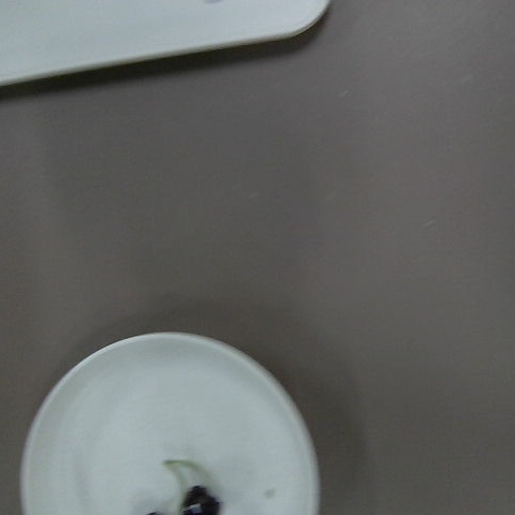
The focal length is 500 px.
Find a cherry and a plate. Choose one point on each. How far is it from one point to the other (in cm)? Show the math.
Cherry: pixel (197, 499), depth ≈ 33.5 cm
Plate: pixel (96, 420), depth ≈ 34.5 cm
Offset across the image ≈ 8.9 cm
Depth offset = 34.5 − 33.5 = 1.0 cm
Total distance = √(offset across the image² + depth offset²) = √(8.9² + 1.0²) = 9.0 cm
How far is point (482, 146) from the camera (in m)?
0.321
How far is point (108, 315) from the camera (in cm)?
35.2
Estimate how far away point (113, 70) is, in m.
0.352
